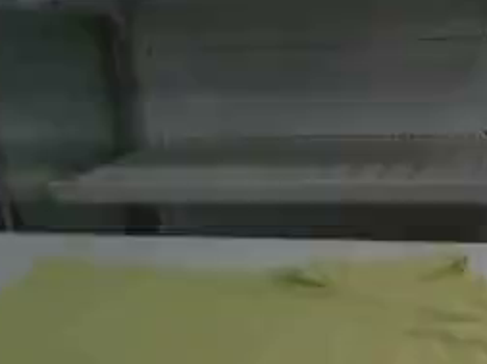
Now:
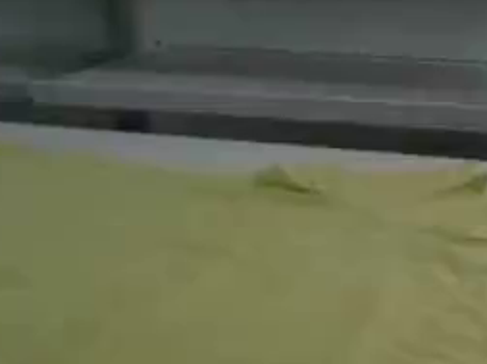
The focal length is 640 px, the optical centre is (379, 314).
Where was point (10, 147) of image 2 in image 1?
[64, 258]
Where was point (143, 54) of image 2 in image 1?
[152, 149]
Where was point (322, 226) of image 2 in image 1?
[336, 313]
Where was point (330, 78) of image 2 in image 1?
[321, 161]
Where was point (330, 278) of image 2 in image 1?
[348, 358]
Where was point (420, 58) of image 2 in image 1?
[401, 135]
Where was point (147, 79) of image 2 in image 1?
[156, 174]
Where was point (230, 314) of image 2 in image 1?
out of view
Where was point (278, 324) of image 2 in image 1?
out of view
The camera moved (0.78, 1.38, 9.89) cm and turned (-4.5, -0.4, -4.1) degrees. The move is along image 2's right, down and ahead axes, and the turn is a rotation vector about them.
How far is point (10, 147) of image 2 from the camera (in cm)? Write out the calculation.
Match in image 1: (64, 258)
Lens distortion: small
Corrected for the turn = (64, 258) rotated by (4.5, 0.4, 4.1) degrees = (73, 185)
Disparity in x = 73 − 10 = 63 px
Pixels from centre = 73 − 379 = -306 px
Depth = (focal length × move right − pixels from centre × move ahead) / disparity = (640 × 0.78 − (-306) × 9.89) / 63 = (499.2 − (-3026.34)) / 63 = 3525.54 / 63 = 56.0 cm
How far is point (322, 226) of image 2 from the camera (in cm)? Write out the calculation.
Match in image 1: (336, 313)
Lens distortion: small
Corrected for the turn = (336, 313) rotated by (4.5, 0.4, 4.1) degrees = (342, 260)
Disparity in y = 260 − 226 = 34 px
Pixels from centre = 260 − 314 = -54 px
Depth = (focal length × move down − pixels from centre × move ahead) / disparity = (640 × 1.38 − (-54) × 9.89) / 34 = (883.2 − (-534.06)) / 34 = 1417.26 / 34 = 41.7 cm
